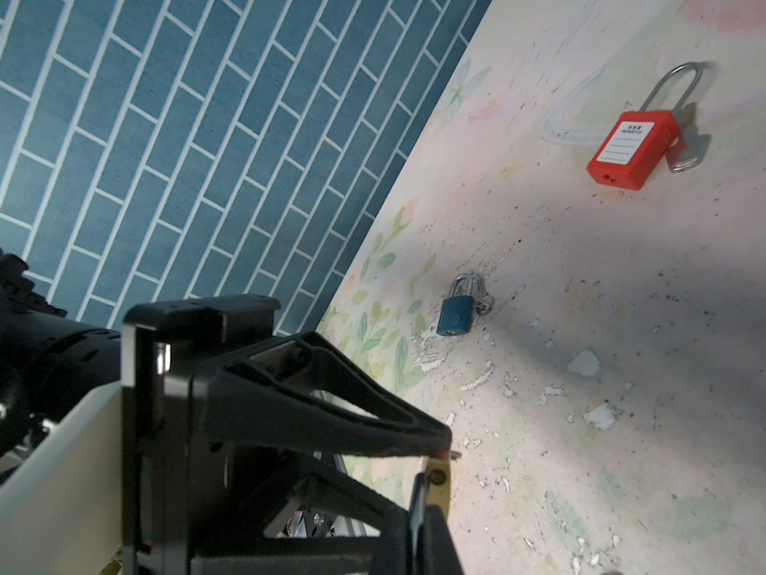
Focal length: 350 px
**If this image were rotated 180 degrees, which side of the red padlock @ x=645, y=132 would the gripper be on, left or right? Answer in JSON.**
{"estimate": "right"}

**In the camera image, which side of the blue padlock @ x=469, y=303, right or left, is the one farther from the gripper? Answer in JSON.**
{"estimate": "right"}

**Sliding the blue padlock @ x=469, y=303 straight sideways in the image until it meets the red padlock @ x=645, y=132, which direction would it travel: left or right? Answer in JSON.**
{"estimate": "right"}

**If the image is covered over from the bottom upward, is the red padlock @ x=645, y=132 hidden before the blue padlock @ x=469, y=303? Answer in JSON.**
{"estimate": "no"}

